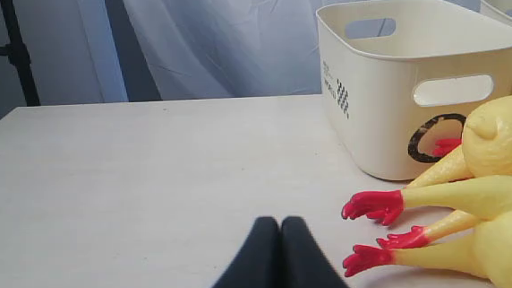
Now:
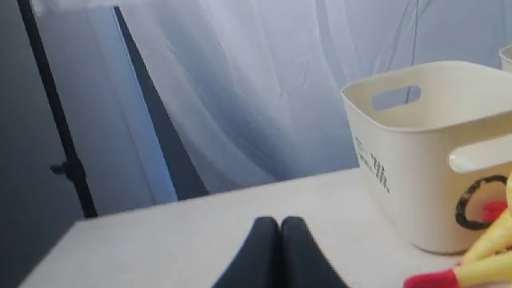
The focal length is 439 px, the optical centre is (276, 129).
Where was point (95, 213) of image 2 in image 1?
[37, 101]
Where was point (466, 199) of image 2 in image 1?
[422, 132]
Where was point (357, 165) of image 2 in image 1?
[320, 91]
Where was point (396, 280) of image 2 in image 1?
[340, 200]
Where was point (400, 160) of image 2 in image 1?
[366, 86]
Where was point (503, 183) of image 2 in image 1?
[461, 121]
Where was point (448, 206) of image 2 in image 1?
[403, 137]
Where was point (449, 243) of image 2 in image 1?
[396, 171]
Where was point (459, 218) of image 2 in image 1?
[411, 149]
